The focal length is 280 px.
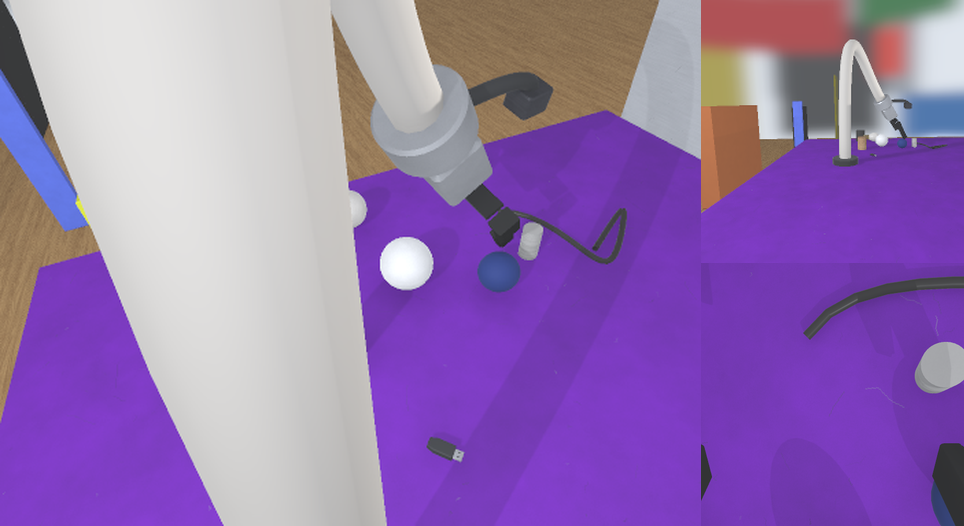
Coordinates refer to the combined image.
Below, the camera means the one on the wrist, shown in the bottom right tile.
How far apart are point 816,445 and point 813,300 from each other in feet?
0.305

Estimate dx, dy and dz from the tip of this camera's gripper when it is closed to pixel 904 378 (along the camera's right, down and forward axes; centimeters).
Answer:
(4.7, -3.7, 4.9)

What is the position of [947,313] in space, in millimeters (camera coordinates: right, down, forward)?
(66, -46, 165)

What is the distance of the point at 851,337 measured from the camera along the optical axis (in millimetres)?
176

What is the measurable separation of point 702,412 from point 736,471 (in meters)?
0.048

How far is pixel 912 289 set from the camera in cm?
16.6

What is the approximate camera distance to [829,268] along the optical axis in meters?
0.182

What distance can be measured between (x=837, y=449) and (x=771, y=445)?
4.3 cm

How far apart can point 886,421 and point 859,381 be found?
29mm

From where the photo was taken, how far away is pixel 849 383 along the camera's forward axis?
0.571 ft

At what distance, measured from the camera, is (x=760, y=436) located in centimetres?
18.4

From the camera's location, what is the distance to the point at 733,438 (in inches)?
7.41

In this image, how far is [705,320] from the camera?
19.9 cm

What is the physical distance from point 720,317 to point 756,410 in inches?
2.83

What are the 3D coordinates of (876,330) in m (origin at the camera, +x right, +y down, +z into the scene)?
(0.026, -0.039, 0.173)

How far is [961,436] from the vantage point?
15.9cm

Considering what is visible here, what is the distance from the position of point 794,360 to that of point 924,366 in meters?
0.086

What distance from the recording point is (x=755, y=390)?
0.614 feet

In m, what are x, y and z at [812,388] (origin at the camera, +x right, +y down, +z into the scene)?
(-0.013, -0.004, 0.179)
